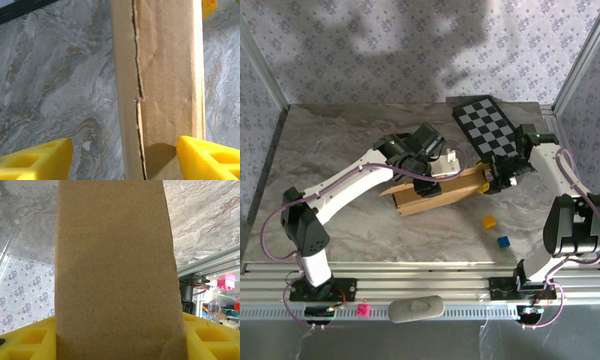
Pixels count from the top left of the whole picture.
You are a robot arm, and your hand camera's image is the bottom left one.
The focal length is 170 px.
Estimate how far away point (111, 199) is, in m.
0.078
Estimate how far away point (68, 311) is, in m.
0.068
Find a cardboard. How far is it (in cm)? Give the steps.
Pixel: (114, 260)
Edges: (55, 255), (173, 255)
Span in the image = 173 − 55 = 118 px
Actual span ≈ 5.1 cm
Depth = focal length × actual span ÷ span in the image = 170 × 5.1 ÷ 118 = 7.3 cm
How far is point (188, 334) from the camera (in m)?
0.067
